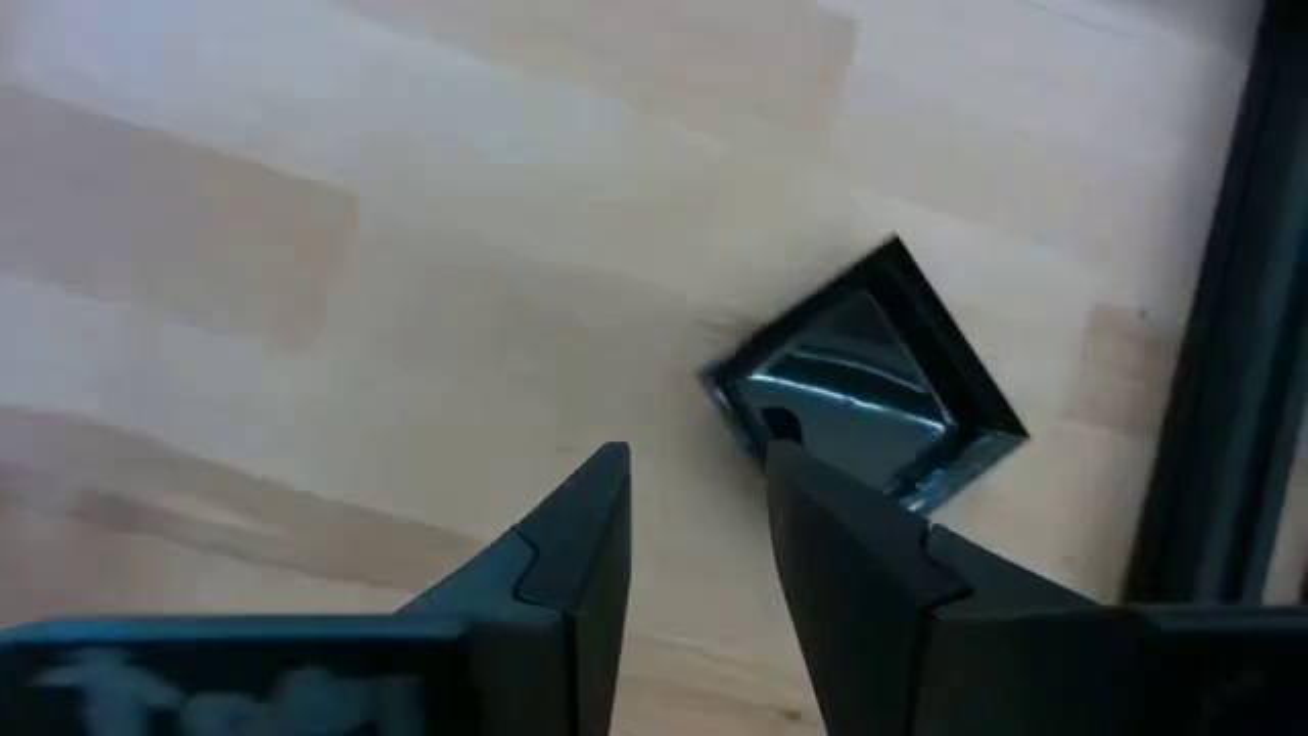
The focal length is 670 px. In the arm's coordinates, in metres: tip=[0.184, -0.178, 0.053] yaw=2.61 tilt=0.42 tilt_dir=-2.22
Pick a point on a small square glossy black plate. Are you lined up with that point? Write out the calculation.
Small square glossy black plate: pixel (869, 389)
Spot straight below the gripper: (678, 448)
Offset right in the image ≈ 0.049 m
Offset up in the image ≈ 0.015 m
Image right, in the arm's axes = (cos(yaw), sin(yaw)) = (cos(2.61), sin(2.61)) = (-0.862, 0.507)
Image up, in the arm's axes = (-sin(yaw), cos(yaw)) = (-0.507, -0.862)
Move = offset right × image right + offset up × image up = 0.049 × (-0.862, 0.507) + 0.015 × (-0.507, -0.862) = (-0.050, 0.012) m
Target = tip + move = (0.184, -0.178) + (-0.050, 0.012) = (0.134, -0.166) m
Distance to move = √((-0.050)² + 0.012²) = 0.051 m
Lined up (within 0.02 m)? 0.051 ≥ 0.02, so no
